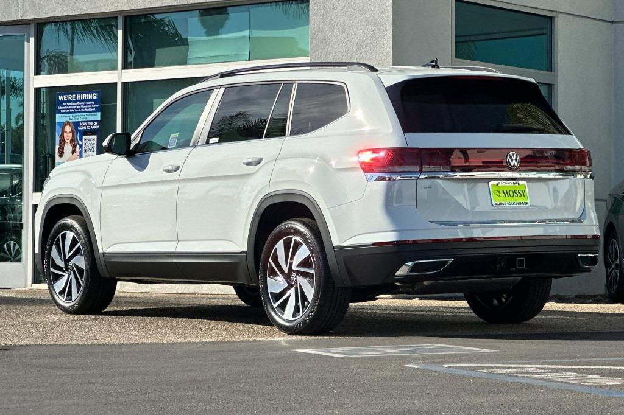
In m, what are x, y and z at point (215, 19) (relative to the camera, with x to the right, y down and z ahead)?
(-1.16, -2.25, 14.45)

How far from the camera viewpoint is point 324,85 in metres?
8.15

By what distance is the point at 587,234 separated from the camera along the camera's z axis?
793 cm

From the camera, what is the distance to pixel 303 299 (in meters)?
7.90

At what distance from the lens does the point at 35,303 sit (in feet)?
36.5

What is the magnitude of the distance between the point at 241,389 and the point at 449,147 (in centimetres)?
265

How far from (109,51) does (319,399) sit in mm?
10849

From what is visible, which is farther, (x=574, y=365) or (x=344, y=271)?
(x=344, y=271)

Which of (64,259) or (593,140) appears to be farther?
(593,140)

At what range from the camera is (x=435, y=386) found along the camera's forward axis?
539cm

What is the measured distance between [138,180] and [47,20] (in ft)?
23.6

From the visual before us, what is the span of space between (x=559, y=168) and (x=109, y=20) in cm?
879

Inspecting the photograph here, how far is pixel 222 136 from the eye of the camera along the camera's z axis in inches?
340

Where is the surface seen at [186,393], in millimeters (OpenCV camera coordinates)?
(-554, 820, 5309)

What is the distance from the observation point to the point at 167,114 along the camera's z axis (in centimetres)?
938

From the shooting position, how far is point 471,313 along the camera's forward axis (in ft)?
33.9

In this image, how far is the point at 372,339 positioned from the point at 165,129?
2.63m

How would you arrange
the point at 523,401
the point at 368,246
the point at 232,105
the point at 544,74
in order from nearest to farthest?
the point at 523,401 → the point at 368,246 → the point at 232,105 → the point at 544,74

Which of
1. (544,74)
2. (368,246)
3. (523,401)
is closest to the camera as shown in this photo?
(523,401)

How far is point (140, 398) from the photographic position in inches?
203

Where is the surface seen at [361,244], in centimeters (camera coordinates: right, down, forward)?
(30, 23, 743)

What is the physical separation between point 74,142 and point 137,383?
10.1m

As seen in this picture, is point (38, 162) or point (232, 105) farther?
point (38, 162)
